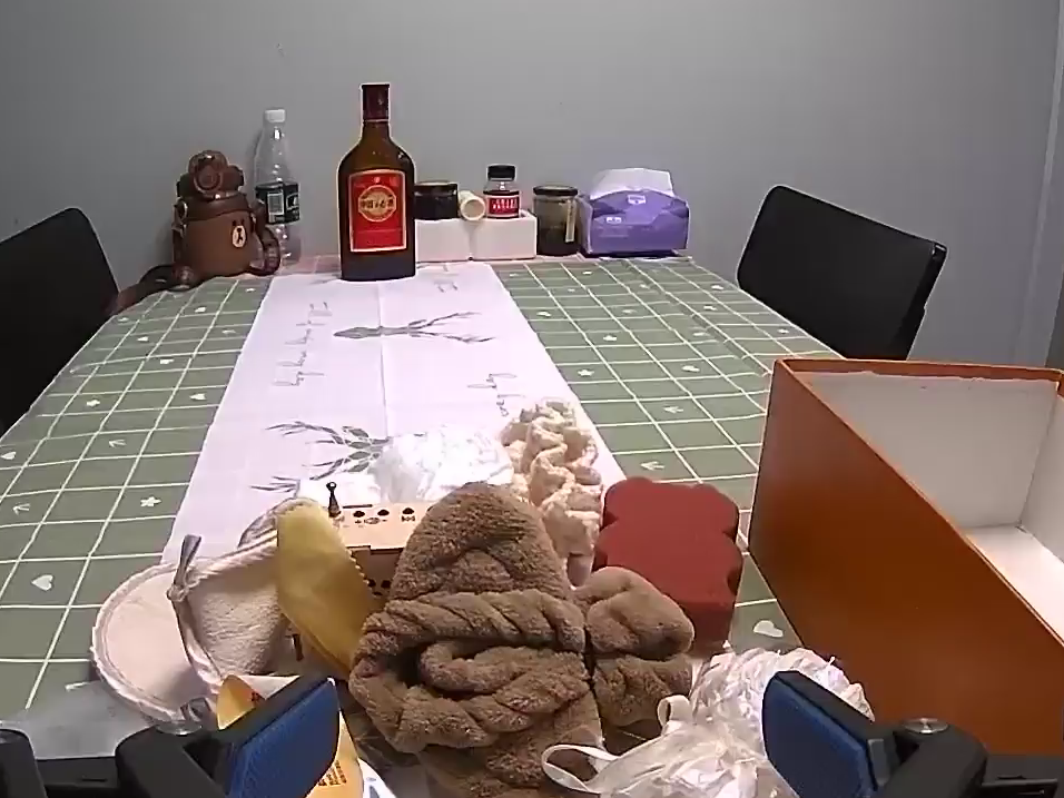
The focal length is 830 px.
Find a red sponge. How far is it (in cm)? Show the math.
Pixel: (671, 535)
Edge pixels: (596, 546), (740, 573)
Span in the image = sqrt((740 - 596)^2 + (573 - 546)^2) = 147 px
True span: about 7.4 cm
Distance = focal length * true span / span in the image = 830 * 7.4 / 147 = 41.8 cm
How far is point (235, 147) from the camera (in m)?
1.056
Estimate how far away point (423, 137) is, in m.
1.116
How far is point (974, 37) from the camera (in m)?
1.197
